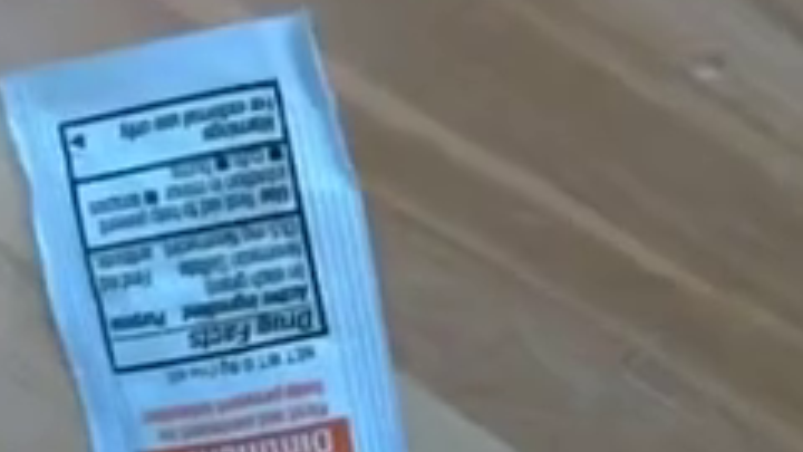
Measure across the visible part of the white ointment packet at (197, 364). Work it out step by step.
Real span ≈ 2.9 cm
Edges: (82, 394), (383, 318)
Span in the image = √((383 - 82)² + (394 - 318)²) = 310 px
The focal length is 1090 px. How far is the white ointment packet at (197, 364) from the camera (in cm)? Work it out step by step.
Distance = focal length × real span / span in the image = 1090 × 2.9 / 310 = 10.2 cm
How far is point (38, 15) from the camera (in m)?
0.092
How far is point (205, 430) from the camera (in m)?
0.101
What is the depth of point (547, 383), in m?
0.096
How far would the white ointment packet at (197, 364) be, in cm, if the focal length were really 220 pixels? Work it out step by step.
Distance = focal length × real span / span in the image = 220 × 2.9 / 310 = 2.1 cm
